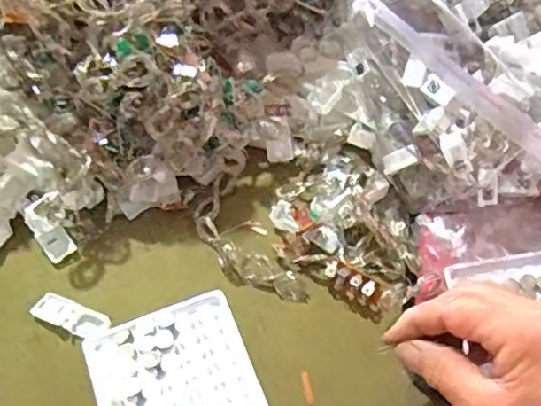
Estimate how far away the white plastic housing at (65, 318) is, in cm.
40.1
